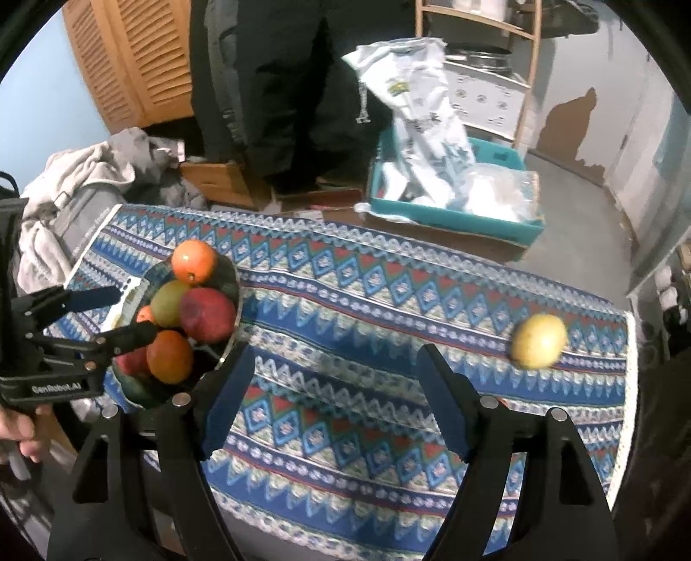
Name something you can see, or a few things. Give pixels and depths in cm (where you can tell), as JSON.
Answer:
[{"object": "patterned cloth", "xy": [346, 302], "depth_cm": 33.3}, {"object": "bowl", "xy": [234, 296]}, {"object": "yellow apple", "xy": [539, 341], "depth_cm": 23.6}]

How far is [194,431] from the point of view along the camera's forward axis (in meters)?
0.064

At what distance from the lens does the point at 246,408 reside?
25.9cm

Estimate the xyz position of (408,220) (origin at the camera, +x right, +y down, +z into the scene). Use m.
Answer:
(0.135, -0.107, 0.465)

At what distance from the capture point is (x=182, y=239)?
1.409ft

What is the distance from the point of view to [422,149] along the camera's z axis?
450mm

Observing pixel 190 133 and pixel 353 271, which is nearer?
pixel 353 271

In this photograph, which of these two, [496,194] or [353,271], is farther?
[496,194]

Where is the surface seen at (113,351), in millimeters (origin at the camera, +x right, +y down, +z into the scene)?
(-139, 46, 121)

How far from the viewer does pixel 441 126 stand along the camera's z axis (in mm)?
470

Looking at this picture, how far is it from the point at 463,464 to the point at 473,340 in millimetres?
159

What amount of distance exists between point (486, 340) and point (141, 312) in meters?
0.491

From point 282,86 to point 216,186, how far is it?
59.2cm

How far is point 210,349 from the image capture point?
0.314 metres

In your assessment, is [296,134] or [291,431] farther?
[296,134]

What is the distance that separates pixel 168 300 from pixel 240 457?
0.725 ft

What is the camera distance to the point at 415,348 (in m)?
0.306

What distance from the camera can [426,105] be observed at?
1.445 ft
